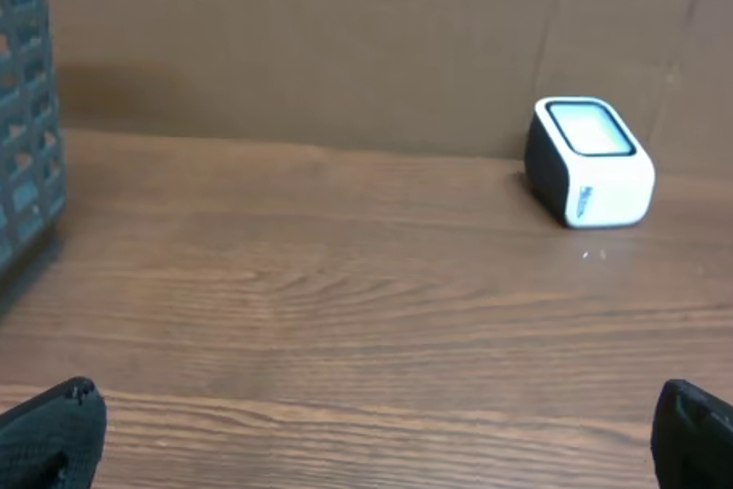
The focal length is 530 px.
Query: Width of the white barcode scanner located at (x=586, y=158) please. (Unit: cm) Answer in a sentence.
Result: Edge to edge, the white barcode scanner located at (x=586, y=158) spans 11.7 cm.
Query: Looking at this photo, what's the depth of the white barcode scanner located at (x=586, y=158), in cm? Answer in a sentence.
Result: Seen from the camera, the white barcode scanner located at (x=586, y=158) lies at a depth of 47.0 cm.
